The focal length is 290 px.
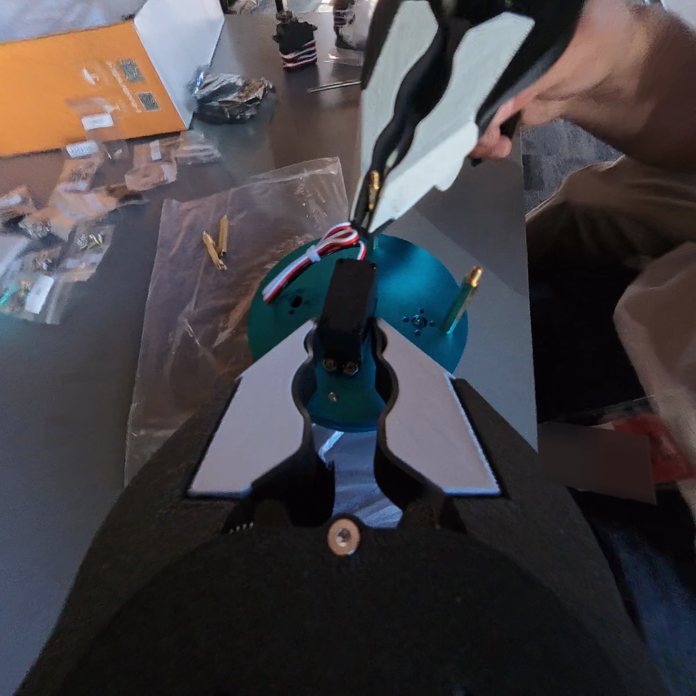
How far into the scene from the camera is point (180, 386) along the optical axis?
0.643 ft

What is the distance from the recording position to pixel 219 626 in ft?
0.136

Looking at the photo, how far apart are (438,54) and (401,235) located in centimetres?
11.3

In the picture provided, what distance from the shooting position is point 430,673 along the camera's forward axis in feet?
0.124

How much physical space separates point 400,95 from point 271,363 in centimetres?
14.5

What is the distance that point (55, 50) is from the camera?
0.876 ft

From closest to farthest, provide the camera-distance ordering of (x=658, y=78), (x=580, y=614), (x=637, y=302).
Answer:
1. (x=580, y=614)
2. (x=658, y=78)
3. (x=637, y=302)

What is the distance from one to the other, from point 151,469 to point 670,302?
408mm

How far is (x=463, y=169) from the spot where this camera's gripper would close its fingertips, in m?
0.223

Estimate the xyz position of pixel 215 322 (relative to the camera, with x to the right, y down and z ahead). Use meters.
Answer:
(-0.098, -0.019, 0.216)

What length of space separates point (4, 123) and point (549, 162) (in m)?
1.821

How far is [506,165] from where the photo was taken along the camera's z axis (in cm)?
27.2

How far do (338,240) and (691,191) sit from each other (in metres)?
0.400

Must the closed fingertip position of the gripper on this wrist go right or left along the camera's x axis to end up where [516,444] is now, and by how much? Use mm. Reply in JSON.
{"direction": "right", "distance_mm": 42}

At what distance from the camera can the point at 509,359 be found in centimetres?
18.9

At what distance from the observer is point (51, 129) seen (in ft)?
1.056

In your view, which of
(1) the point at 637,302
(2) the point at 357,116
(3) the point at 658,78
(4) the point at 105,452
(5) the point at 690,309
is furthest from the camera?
(2) the point at 357,116

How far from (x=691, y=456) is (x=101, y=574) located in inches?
14.83

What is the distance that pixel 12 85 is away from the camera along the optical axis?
28.6 centimetres

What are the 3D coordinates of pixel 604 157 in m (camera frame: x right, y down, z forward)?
(1.193, -0.884, 1.358)

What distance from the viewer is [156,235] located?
262mm

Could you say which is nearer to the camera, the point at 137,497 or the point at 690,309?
the point at 137,497

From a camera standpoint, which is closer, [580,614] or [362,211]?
[580,614]

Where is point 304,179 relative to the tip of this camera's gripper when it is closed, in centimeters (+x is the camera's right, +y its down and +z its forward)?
(-4.2, -14.8, 12.9)

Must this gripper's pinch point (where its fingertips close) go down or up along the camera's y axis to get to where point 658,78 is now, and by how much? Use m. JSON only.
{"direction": "up", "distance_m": 0.171}

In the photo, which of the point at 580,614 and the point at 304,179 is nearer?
the point at 580,614

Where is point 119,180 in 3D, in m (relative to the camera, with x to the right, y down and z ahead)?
(-0.236, -0.174, 0.302)
